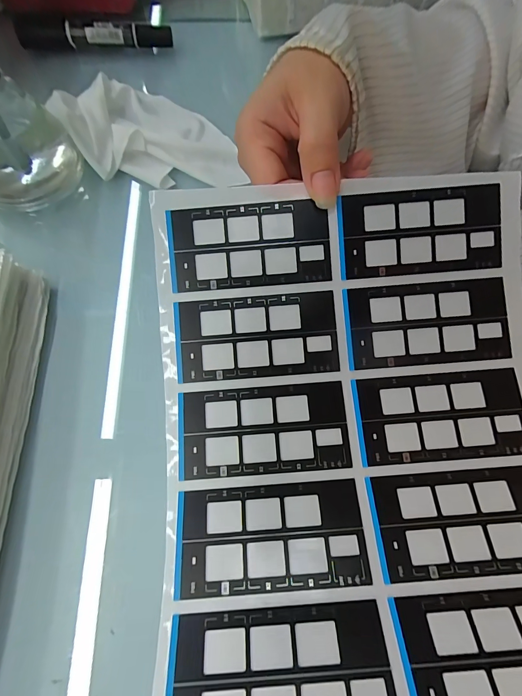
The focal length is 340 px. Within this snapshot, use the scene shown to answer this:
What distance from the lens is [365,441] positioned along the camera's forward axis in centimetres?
18.2

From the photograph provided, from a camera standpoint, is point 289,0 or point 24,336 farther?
point 289,0

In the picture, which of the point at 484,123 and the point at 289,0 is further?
the point at 289,0

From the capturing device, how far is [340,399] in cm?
18.8

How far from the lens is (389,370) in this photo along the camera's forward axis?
0.190m

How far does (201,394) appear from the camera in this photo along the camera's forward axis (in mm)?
192

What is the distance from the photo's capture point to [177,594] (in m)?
0.156

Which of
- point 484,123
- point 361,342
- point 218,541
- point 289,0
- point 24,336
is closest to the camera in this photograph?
point 218,541

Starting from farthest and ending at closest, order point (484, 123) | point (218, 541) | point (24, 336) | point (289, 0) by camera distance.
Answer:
point (289, 0) > point (484, 123) > point (24, 336) > point (218, 541)

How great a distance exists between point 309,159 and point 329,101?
33 millimetres

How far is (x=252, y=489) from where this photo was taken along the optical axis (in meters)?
0.175

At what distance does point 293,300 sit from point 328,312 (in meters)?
0.021

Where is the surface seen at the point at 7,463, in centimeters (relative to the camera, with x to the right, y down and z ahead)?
(-14.5, 6.6, 19.9)

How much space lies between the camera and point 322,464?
0.179 metres

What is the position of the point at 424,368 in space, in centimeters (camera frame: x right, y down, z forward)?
(9.1, 1.1, 18.9)

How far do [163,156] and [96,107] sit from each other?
6.1cm

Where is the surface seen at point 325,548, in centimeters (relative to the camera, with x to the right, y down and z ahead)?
(3.1, 9.6, 16.2)

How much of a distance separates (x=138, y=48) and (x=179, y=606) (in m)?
0.464

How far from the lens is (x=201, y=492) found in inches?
6.94

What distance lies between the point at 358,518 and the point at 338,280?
4.93 inches

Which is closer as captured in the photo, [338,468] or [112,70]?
[338,468]

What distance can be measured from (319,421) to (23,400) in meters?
0.180

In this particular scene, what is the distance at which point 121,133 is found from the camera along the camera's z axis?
10.98 inches
